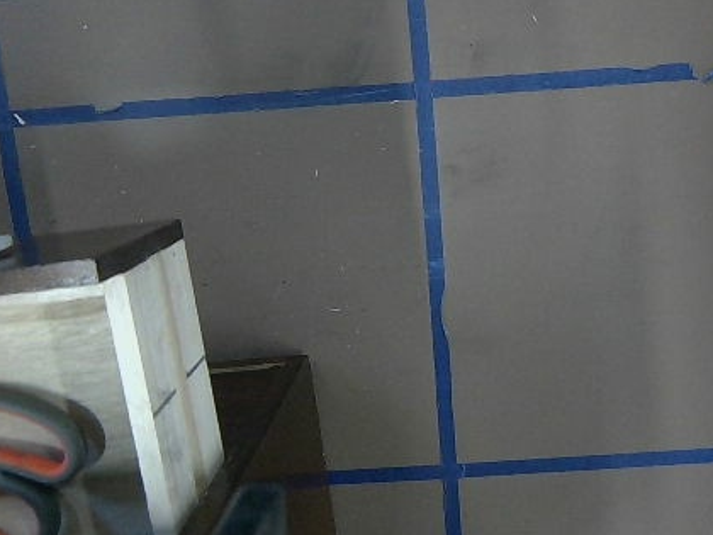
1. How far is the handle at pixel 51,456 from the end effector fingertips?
about 24.9 cm
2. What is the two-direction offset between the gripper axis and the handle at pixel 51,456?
18.2 cm left, 6.0 cm down
